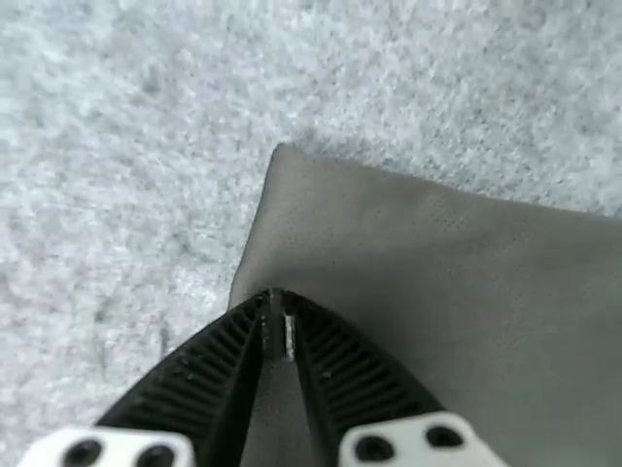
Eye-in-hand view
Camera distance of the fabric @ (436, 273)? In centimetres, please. about 11.9 centimetres
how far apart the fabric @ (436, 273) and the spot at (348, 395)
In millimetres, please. about 48 millimetres
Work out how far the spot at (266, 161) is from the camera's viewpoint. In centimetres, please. about 10.8 centimetres
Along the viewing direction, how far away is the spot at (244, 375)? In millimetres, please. about 97 millimetres
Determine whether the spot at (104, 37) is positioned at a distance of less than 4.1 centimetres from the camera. no
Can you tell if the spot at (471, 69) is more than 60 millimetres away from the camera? yes
